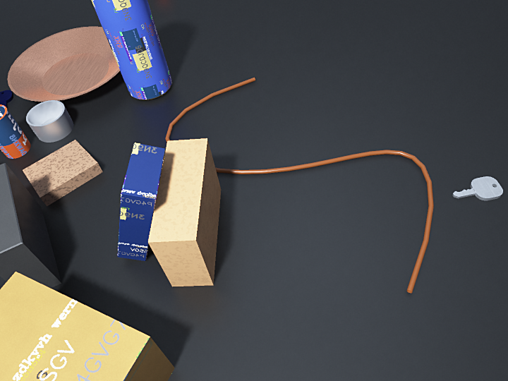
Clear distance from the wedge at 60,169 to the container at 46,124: 1.3 cm
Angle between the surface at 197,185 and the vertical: 90°
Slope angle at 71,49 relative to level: 28°
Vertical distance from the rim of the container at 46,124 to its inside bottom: 2.2 cm
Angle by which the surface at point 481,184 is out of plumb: 90°
